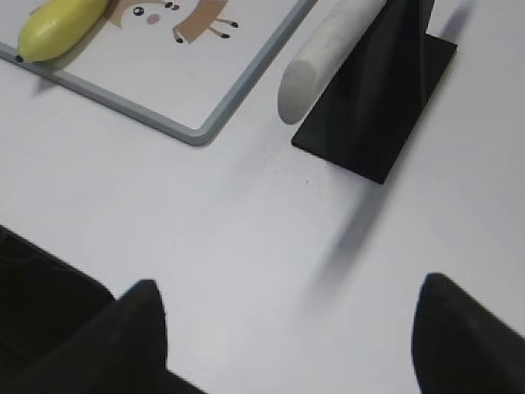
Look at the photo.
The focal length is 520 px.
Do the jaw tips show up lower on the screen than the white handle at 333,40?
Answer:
Yes.
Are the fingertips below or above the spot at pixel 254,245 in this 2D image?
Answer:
Below.
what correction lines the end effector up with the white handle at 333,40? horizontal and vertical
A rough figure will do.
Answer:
Right: 2 centimeters, up: 4 centimeters.
